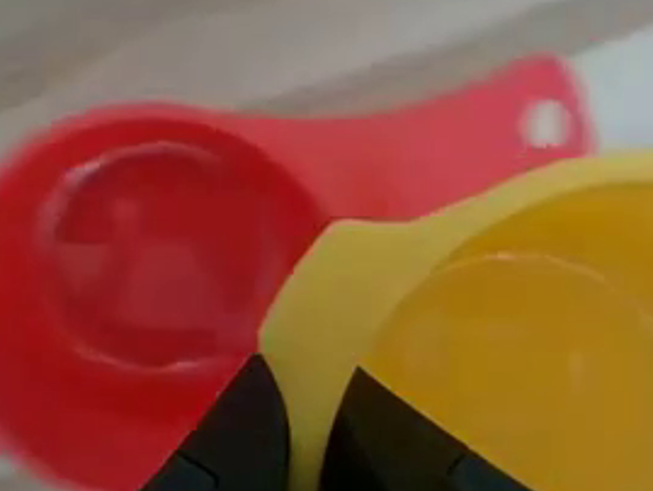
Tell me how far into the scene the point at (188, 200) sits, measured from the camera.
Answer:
203 mm
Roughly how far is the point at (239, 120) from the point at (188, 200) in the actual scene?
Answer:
25 mm
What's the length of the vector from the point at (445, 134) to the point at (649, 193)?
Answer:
111 mm
